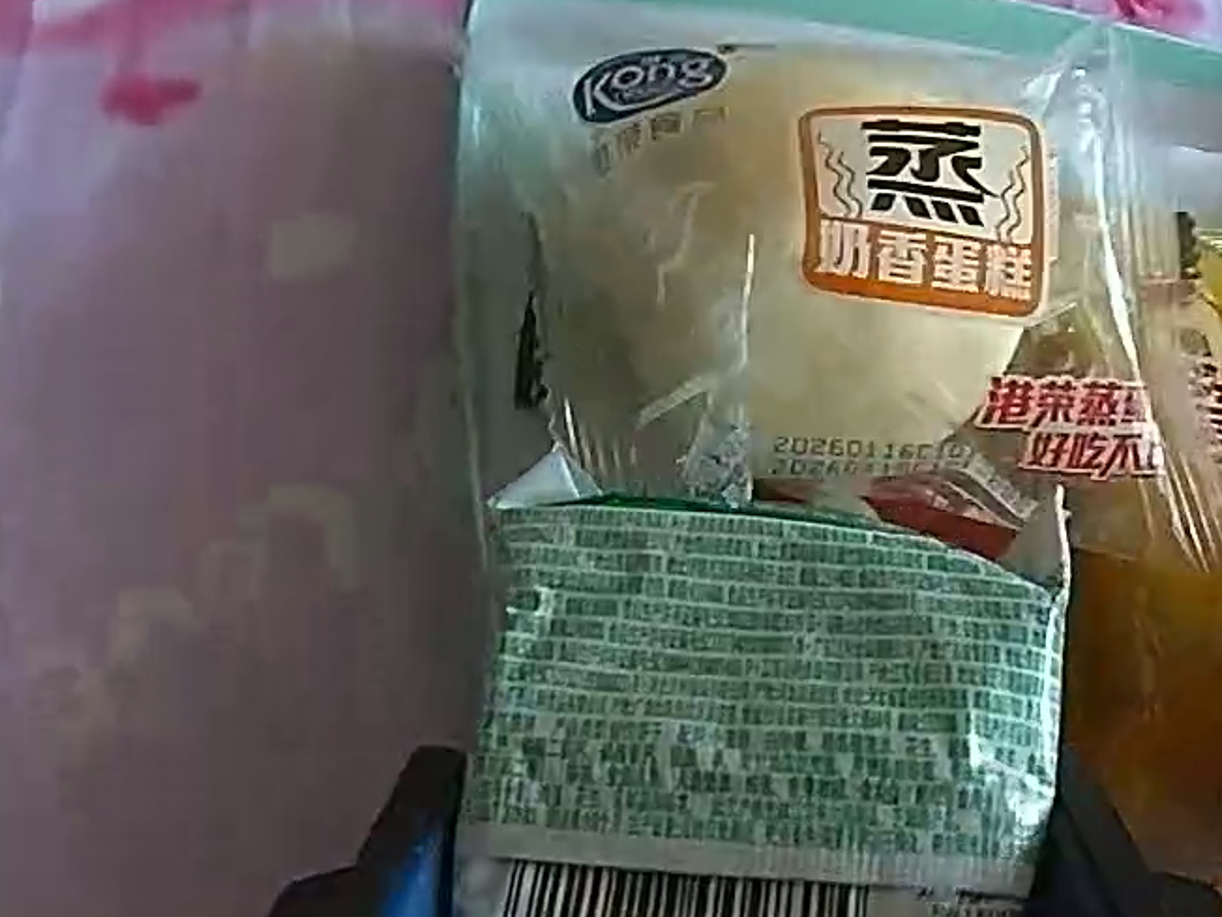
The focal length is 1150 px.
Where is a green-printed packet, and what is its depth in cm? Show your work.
Position in the image: (767, 691)
Opposite edges: (476, 743), (1052, 800)
Span in the image = √((1052 − 476)² + (800 − 743)²) = 579 px
Physical span ≈ 5.4 cm
Depth = focal length × physical span / span in the image = 1150 × 5.4 / 579 = 10.7 cm
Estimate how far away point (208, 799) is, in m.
0.14
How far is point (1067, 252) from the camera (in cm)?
13.2
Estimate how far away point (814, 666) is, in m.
0.10
